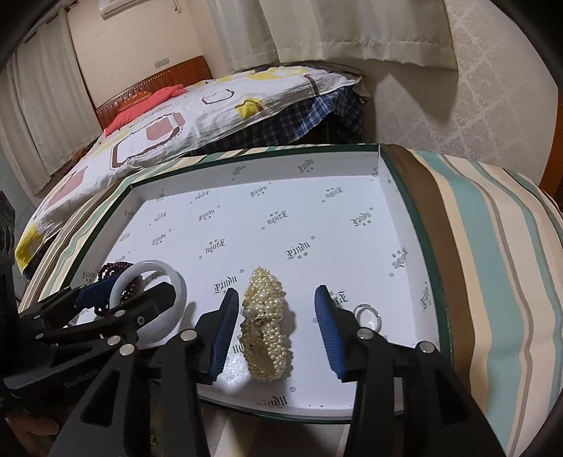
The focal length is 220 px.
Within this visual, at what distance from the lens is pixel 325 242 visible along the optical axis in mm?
159

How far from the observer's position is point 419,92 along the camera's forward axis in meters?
0.446

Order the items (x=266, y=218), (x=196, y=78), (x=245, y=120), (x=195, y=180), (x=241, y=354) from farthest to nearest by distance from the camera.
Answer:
(x=196, y=78) → (x=245, y=120) → (x=195, y=180) → (x=266, y=218) → (x=241, y=354)

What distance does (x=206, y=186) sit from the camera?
246mm

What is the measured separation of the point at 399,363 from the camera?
61mm

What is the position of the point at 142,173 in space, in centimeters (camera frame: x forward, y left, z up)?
(38.9, 28.8, 14.6)

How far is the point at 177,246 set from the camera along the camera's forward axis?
193 mm

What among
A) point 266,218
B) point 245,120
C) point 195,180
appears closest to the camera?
point 266,218

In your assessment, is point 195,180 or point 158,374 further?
point 195,180

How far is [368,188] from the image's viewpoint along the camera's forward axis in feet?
0.620

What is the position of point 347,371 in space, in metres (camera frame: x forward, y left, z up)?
(0.062, -0.025, -0.045)

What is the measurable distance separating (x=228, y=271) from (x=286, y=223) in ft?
0.205

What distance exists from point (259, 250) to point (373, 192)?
0.117 meters

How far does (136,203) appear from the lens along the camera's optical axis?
0.892 feet

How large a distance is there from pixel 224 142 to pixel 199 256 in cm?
50.1

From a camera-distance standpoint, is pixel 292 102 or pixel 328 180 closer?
pixel 328 180

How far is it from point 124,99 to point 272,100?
89.03 inches

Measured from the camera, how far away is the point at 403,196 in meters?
0.137

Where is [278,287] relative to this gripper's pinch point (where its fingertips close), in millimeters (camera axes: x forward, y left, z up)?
(2, -1, 8)

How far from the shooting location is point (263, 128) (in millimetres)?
613

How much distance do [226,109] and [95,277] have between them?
1.878 ft

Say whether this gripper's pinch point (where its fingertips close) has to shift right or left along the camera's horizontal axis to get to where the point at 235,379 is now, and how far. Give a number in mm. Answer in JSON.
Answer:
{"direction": "left", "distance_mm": 24}

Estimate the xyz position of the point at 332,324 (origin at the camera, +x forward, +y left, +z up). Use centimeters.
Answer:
(8.5, -2.4, -3.6)

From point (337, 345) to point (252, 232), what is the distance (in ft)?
0.416

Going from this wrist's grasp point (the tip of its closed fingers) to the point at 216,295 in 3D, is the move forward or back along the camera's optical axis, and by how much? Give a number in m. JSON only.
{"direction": "forward", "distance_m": 0.020}

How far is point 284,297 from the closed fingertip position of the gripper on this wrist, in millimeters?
8

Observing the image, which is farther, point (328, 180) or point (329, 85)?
point (329, 85)
